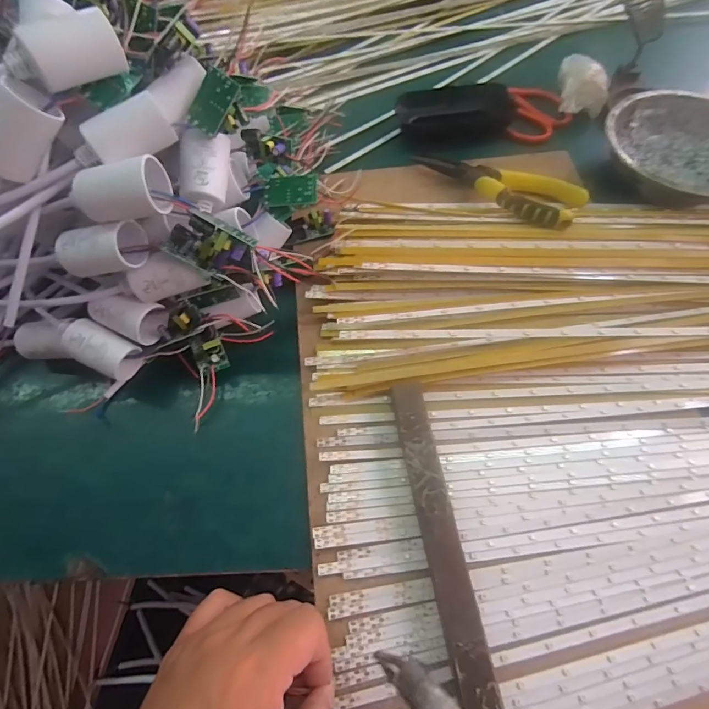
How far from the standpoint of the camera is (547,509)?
25.4 cm

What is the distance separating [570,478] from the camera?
0.856ft

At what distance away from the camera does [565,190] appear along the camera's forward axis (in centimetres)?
35.2

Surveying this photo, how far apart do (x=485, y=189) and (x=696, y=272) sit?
165 mm

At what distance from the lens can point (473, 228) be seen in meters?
0.326

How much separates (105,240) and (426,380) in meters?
0.207

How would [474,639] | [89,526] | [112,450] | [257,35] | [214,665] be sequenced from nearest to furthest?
1. [214,665]
2. [474,639]
3. [89,526]
4. [112,450]
5. [257,35]

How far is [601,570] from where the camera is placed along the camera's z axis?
23.8 cm

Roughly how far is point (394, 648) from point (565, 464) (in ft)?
0.489

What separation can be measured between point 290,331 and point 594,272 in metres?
0.230

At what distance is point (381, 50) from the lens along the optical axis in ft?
1.565

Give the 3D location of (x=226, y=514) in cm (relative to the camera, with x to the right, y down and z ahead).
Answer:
(-8.1, 10.1, 26.5)

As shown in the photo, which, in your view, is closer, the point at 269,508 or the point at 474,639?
the point at 474,639

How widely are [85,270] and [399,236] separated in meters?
0.213

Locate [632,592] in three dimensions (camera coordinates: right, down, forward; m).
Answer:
(0.155, 0.133, 0.233)

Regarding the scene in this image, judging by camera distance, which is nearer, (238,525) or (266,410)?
(238,525)

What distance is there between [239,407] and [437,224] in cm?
20.8

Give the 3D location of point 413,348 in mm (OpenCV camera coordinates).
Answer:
(42, -4, 296)

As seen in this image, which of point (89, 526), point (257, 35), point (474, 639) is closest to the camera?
point (474, 639)

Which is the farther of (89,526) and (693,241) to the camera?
(693,241)

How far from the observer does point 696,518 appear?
249 mm

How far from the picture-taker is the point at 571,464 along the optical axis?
0.265 metres

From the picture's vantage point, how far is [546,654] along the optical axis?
0.223 meters
